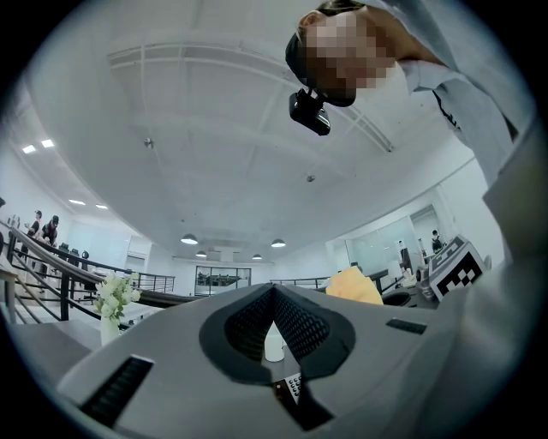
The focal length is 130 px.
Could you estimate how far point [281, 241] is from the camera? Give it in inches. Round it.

Roughly 161 in.

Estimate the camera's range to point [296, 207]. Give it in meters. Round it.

It's roughly 4.17 m from the lens.

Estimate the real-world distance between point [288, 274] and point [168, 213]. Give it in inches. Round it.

Just about 208 in.

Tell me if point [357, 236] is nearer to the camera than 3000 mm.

nope

